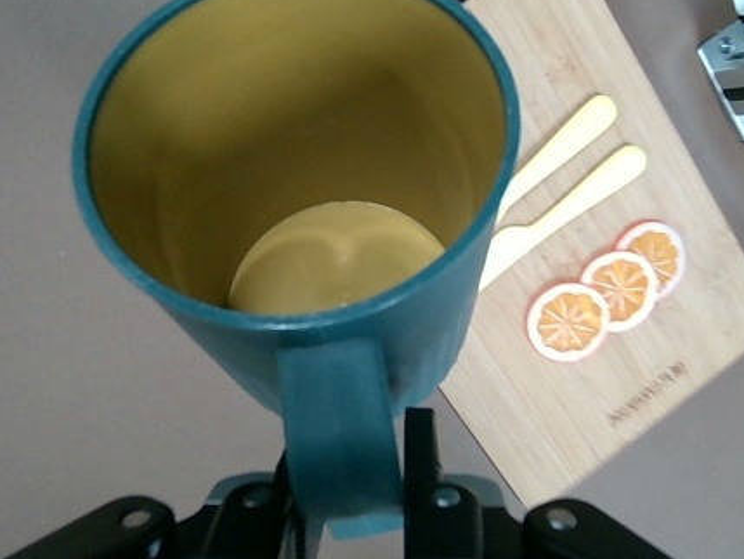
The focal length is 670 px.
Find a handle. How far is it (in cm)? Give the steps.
Position in the image: (335, 398)
Edge pixels: (286, 447), (393, 432)
Span in the image = √((393 - 286)² + (447 - 432)²) = 108 px
Real span ≈ 1.7 cm
Depth = focal length · real span / span in the image = 670 · 1.7 / 108 = 10.5 cm
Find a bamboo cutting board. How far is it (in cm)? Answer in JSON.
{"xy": [547, 419], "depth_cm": 47.8}
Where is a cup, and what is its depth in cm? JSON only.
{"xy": [295, 141], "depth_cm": 18.0}
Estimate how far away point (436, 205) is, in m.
0.192
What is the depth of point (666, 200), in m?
0.476
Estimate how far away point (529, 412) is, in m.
0.474
